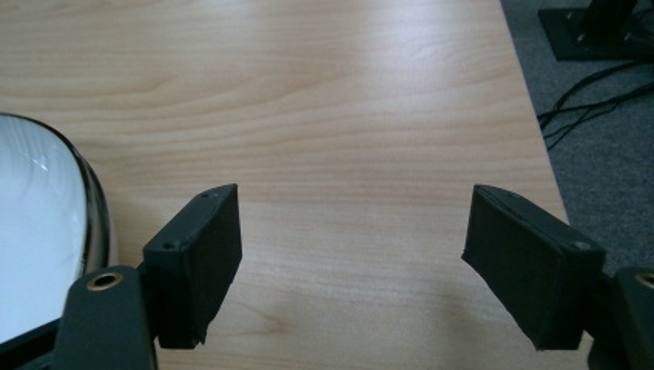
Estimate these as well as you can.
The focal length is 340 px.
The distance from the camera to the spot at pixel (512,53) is 18 centimetres.
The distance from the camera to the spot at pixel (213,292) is 8 centimetres.
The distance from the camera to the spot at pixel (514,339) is 11 centimetres.
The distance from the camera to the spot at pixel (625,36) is 108 centimetres.
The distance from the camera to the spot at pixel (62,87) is 21 centimetres.
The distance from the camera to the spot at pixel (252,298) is 12 centimetres.
